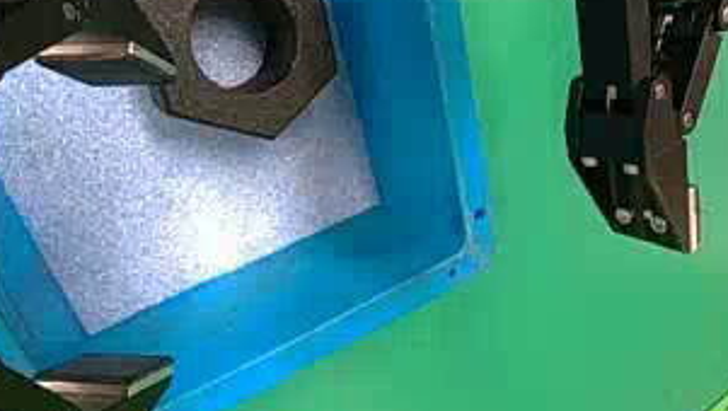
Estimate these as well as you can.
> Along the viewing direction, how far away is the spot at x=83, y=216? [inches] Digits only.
11
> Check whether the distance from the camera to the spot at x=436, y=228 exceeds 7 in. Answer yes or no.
Yes.
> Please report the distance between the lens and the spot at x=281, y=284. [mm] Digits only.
296
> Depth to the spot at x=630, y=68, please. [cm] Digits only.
12
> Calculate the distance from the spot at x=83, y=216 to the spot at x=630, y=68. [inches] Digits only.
10
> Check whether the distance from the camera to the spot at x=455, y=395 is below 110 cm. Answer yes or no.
Yes.
